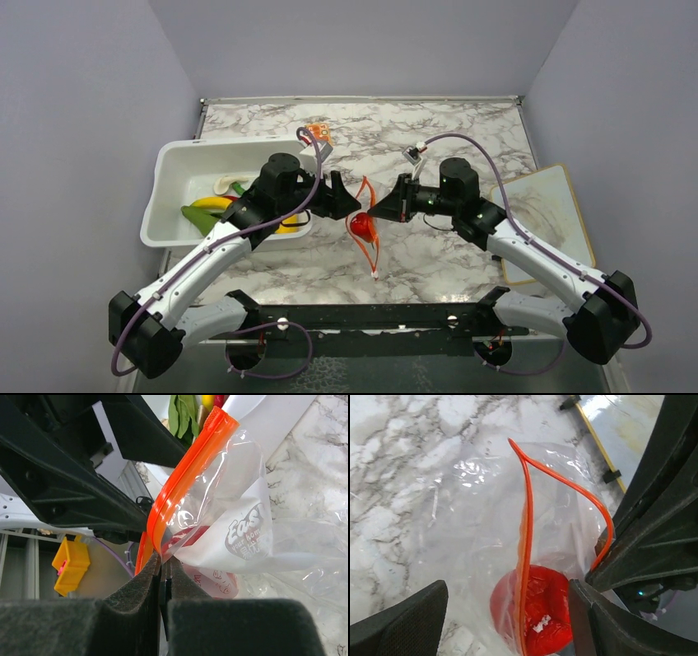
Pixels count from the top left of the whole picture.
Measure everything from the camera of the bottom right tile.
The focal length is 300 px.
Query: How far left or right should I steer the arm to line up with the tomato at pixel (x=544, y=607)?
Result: right by 2.1 cm
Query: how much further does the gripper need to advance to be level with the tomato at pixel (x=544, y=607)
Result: 0.5 cm
